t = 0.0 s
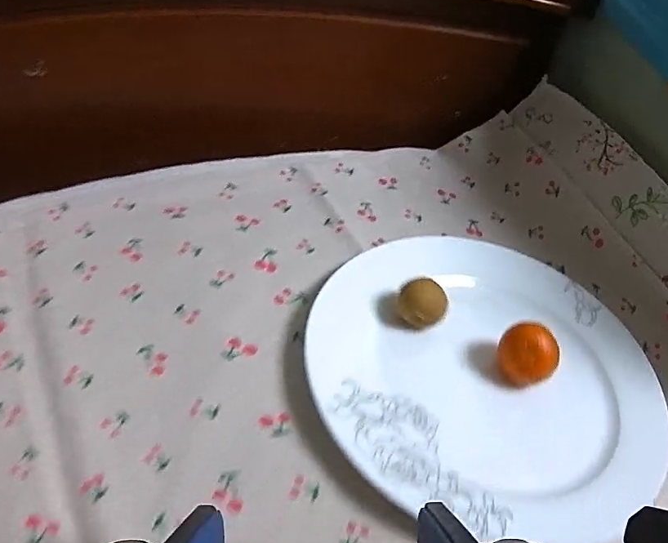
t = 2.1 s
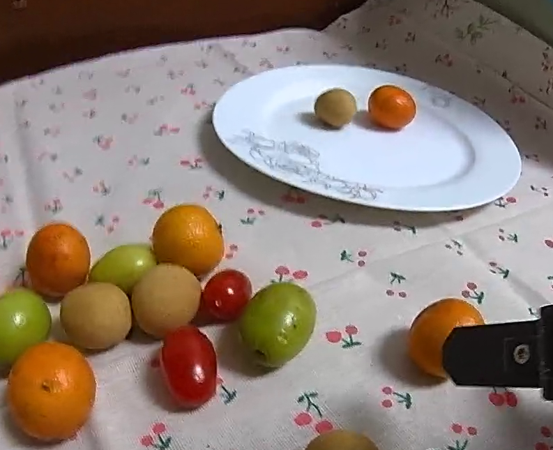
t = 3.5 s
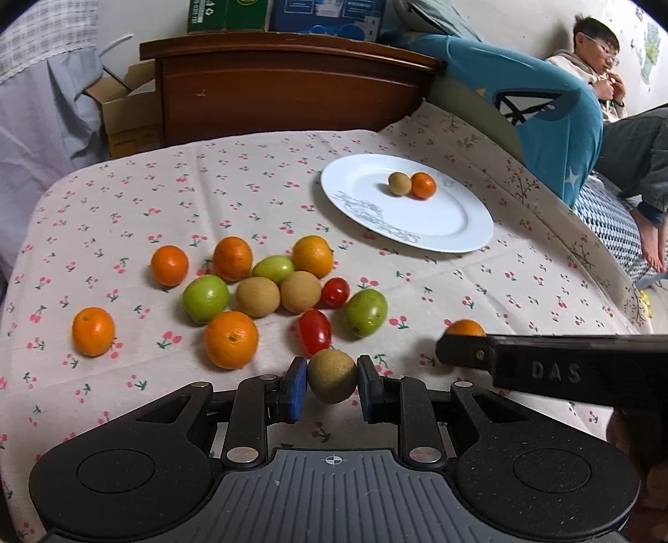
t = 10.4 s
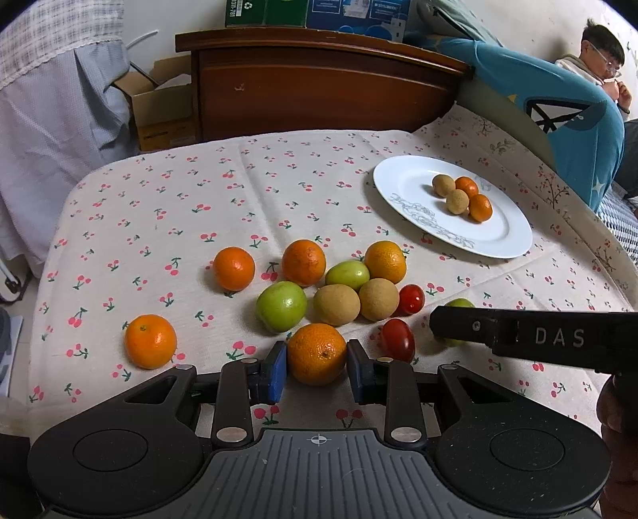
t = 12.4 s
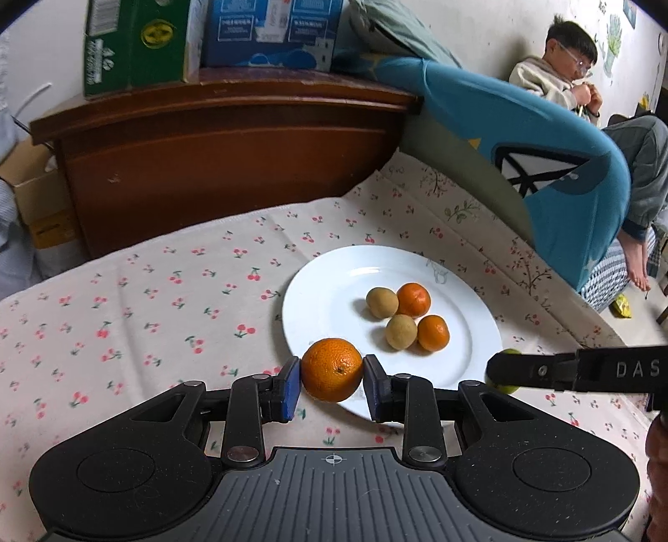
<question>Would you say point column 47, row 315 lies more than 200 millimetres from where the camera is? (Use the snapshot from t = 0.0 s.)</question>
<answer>yes</answer>
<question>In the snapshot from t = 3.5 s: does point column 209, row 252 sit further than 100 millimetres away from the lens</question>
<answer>yes</answer>
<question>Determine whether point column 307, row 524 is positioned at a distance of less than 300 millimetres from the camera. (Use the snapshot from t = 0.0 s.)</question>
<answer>yes</answer>
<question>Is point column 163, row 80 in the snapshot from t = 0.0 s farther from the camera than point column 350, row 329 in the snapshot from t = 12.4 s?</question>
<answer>yes</answer>
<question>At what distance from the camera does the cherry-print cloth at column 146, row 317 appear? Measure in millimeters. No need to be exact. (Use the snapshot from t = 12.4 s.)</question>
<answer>232</answer>
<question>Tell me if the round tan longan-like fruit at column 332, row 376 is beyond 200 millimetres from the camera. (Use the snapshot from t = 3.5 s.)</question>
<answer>no</answer>
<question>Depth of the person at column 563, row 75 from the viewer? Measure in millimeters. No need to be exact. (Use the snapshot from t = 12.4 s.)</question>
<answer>647</answer>
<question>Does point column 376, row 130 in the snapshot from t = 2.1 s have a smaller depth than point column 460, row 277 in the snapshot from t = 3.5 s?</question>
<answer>no</answer>
